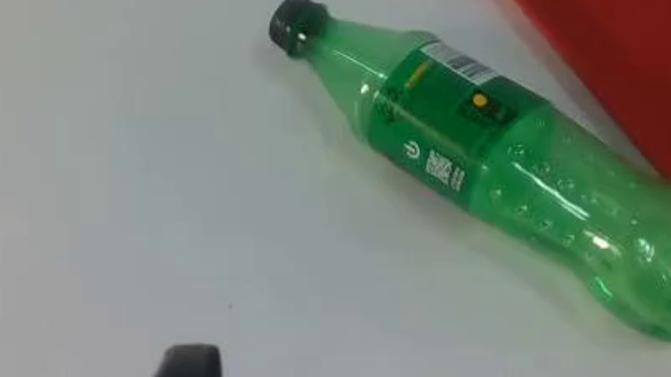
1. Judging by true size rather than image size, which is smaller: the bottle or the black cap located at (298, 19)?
black cap
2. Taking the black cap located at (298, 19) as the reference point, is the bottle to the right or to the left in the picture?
right
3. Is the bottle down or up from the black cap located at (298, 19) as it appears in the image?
down
